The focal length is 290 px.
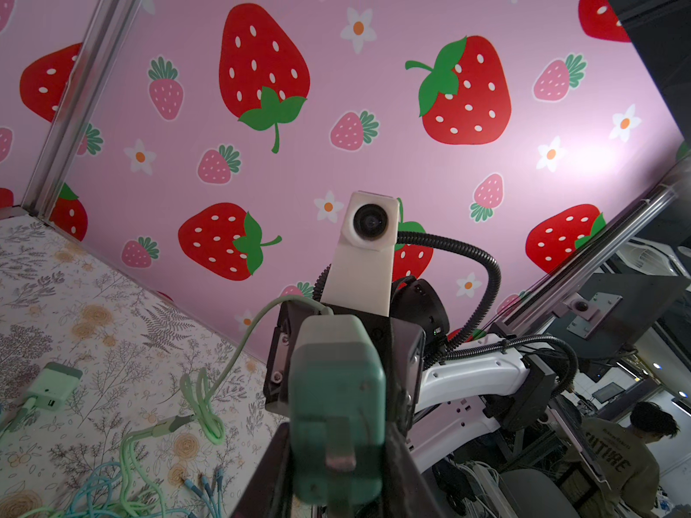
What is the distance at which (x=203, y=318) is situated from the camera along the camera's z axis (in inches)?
27.85

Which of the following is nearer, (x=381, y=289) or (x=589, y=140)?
(x=381, y=289)

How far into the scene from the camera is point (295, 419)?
0.258ft

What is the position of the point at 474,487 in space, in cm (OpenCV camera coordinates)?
(44.9, 74.4, 98.7)

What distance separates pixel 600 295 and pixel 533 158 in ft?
1.224

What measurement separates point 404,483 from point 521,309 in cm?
79.2

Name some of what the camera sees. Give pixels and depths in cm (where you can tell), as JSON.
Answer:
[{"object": "green cable", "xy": [244, 341]}, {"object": "metal prong", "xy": [340, 443], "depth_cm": 7.6}]

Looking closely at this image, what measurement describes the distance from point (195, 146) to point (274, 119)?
6.62 inches

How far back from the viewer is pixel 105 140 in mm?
575

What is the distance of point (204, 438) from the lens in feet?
1.507

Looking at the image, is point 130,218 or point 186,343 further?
point 130,218

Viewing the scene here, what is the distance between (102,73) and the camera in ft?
1.745

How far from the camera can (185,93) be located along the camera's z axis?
1.825ft

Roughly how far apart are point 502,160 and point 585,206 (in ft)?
0.751

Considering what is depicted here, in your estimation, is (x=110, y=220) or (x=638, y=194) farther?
(x=638, y=194)

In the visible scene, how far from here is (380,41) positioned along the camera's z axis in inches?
21.42

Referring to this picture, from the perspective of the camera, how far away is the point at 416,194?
0.635 m

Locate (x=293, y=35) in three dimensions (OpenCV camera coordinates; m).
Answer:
(-0.096, -0.374, 0.536)
